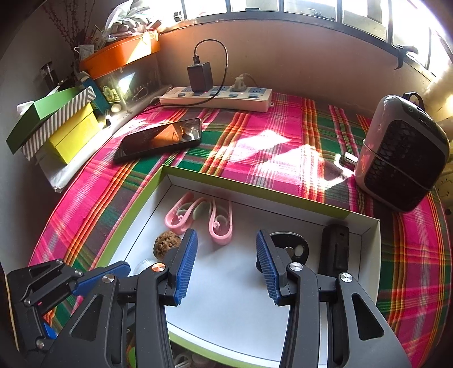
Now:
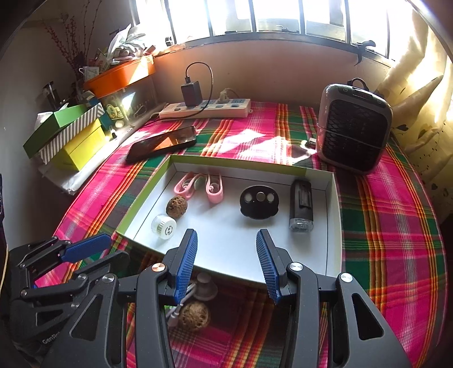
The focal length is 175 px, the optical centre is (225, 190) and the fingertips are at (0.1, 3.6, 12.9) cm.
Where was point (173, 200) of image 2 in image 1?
[163, 240]
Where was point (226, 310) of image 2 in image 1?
out of view
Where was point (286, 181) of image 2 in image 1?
[318, 221]
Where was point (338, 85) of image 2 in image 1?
[400, 100]
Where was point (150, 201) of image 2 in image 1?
[137, 226]
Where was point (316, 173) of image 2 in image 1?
[360, 218]
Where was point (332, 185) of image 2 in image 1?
[375, 234]
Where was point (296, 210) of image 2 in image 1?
[329, 269]
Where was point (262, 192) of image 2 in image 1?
[290, 246]
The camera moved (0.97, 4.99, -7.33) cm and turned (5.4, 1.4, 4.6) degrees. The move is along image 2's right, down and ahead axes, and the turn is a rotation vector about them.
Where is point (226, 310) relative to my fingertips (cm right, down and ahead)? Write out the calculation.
In image 1: out of view, so can't triangulate
Estimated depth ~ 14.1 cm
Right of the camera ~ 0.1 cm
Down from the camera ~ 11.8 cm
Offset = (right, down, depth) - fingertips = (0.1, 11.8, 14.1) - (0.1, 3.6, 12.9) = (0.0, 8.2, 1.2) cm
Is that point where the fingertips would close? no
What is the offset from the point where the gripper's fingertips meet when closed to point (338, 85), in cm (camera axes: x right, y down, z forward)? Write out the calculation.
In image 1: (400, 100)
Lens distortion: too large to triangulate
Estimated depth ~ 17.2 cm
Right of the camera ~ 15.7 cm
Down from the camera ~ -14.4 cm
Offset = (right, down, depth) - fingertips = (15.7, -14.4, 17.2) - (0.1, 3.6, 12.9) = (15.6, -18.0, 4.3) cm
Is that point where the fingertips would close? no
